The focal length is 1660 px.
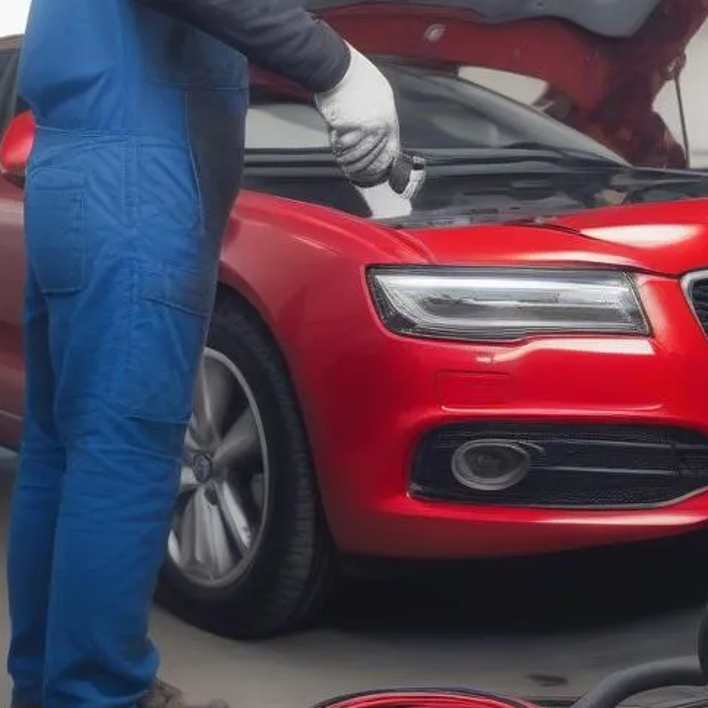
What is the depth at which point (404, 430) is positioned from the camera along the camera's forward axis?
2.60 metres

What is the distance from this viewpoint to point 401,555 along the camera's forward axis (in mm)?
2700

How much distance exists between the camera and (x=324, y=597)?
2.89 metres

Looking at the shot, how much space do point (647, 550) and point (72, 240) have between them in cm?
163

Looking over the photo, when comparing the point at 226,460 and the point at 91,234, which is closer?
the point at 91,234

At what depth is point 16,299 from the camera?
141 inches

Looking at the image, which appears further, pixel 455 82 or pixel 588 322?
pixel 455 82

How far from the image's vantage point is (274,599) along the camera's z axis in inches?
113

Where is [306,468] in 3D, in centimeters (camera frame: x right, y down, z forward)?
(-8, 19, 276)

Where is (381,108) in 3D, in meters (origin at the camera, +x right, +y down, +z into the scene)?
(0.04, -0.32, 2.17)

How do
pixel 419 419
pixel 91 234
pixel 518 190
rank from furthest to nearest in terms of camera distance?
1. pixel 518 190
2. pixel 419 419
3. pixel 91 234

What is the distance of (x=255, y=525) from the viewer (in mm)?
2937

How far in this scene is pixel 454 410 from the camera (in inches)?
101

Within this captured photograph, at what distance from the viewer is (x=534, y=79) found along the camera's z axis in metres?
3.64

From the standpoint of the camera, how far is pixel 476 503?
2.62m

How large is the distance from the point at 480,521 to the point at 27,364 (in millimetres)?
750

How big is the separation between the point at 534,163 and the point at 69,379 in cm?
146

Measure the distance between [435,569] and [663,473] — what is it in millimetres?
425

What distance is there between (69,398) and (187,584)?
93 centimetres

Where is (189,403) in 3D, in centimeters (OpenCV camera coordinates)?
(-22, 6, 220)

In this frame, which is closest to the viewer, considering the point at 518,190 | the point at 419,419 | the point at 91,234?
the point at 91,234

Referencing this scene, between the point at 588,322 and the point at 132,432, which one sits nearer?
the point at 132,432

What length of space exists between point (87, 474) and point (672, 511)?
96cm
